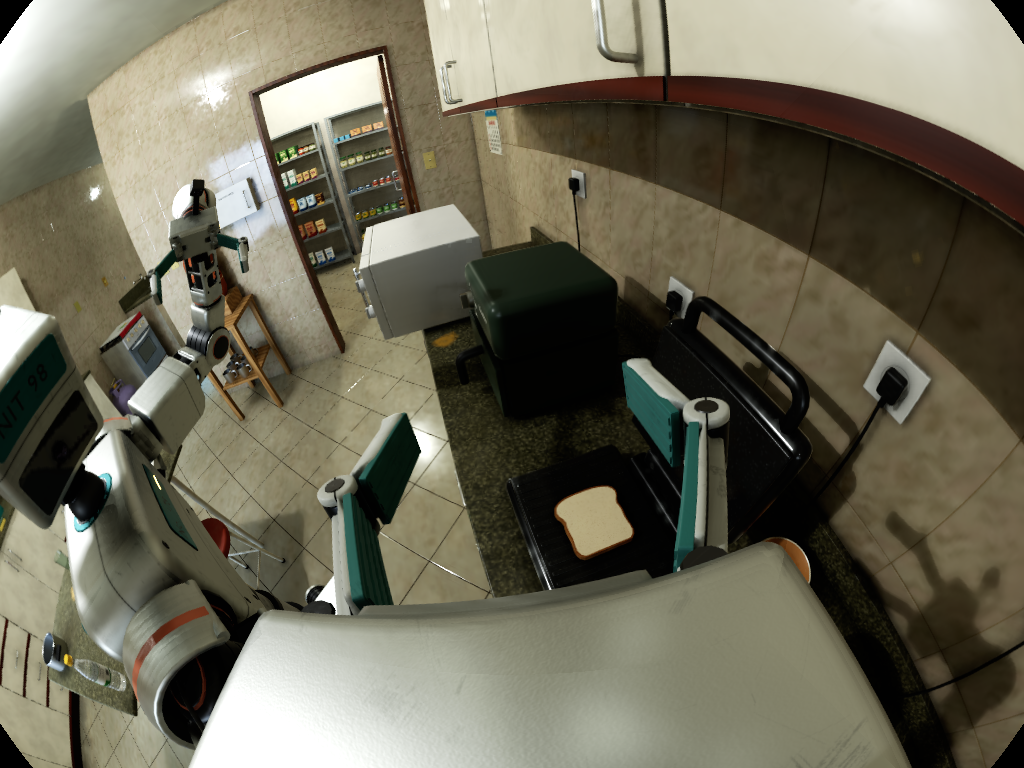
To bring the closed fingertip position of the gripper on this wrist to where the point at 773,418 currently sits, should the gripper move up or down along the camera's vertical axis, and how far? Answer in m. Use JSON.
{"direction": "down", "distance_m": 0.024}

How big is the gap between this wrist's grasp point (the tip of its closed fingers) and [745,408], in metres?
0.355

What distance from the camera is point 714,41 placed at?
0.142m

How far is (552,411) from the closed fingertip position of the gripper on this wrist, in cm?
67.1

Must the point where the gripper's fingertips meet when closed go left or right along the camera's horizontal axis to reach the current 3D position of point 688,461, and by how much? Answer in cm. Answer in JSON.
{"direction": "right", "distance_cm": 4.7}

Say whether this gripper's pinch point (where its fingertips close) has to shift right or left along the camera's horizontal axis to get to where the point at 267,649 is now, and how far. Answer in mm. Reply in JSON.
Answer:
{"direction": "left", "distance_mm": 45}

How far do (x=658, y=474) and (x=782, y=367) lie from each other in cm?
31.1

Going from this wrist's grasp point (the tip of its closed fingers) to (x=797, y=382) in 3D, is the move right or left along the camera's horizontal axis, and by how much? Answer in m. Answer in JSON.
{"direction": "right", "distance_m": 0.305}

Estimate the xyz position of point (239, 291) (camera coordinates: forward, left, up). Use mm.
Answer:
(2106, 1962, 666)

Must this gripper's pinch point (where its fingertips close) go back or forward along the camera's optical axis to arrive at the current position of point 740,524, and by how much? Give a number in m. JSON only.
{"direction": "forward", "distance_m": 0.244}

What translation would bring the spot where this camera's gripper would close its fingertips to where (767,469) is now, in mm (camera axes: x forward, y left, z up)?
(187, -300, -85)

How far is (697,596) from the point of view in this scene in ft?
0.132

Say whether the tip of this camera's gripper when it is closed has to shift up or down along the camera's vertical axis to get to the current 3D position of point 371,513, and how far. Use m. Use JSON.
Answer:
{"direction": "down", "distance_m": 0.035}

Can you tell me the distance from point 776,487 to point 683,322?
0.868 feet

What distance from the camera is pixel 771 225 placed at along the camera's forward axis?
17.74 inches

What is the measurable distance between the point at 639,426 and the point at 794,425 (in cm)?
31.2

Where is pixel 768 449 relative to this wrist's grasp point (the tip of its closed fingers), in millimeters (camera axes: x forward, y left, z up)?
(184, -297, -60)

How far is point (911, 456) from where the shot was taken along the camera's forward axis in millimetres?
284

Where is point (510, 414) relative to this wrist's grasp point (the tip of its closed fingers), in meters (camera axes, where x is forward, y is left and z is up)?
(0.672, 0.006, -0.053)

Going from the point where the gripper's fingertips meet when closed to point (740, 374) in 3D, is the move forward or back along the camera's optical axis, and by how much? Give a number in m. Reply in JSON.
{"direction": "forward", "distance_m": 0.246}
